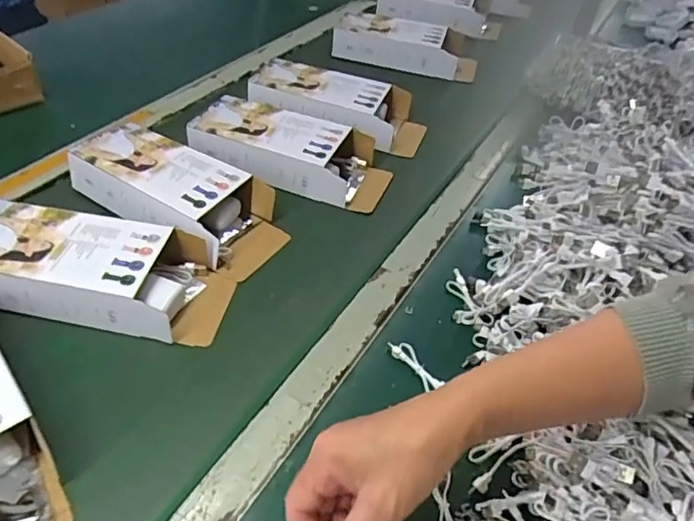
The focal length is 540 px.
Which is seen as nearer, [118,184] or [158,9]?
[118,184]

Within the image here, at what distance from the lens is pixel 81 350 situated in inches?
19.26

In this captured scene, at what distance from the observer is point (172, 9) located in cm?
137.3

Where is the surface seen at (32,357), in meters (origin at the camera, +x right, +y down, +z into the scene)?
(-0.280, 0.086, 0.480)

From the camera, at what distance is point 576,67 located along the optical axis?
80.2 centimetres

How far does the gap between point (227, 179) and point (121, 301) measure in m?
0.191

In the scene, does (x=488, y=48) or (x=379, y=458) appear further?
(x=488, y=48)

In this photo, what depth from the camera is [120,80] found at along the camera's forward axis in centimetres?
145.2

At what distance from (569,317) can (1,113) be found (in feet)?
2.526

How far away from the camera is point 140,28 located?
1.391 meters

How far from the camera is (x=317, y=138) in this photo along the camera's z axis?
67.9 cm

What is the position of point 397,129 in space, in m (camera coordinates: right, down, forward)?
(0.077, -0.199, 0.821)

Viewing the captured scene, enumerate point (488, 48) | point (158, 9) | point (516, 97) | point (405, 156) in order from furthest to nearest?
point (158, 9) → point (488, 48) → point (516, 97) → point (405, 156)

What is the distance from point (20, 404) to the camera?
1.304ft

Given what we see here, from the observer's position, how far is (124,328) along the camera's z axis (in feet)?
1.651

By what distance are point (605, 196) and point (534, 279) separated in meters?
0.115

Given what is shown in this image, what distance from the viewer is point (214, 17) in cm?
139.1

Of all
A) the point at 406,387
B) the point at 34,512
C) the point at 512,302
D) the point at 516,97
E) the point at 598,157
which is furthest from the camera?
the point at 516,97

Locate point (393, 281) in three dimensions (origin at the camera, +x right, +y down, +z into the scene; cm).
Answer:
(5.0, 2.2, 57.6)

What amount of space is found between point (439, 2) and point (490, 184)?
0.539m

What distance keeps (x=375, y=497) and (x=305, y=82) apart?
0.621 meters

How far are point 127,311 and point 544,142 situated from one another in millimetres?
579

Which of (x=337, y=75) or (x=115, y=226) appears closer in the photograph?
(x=115, y=226)
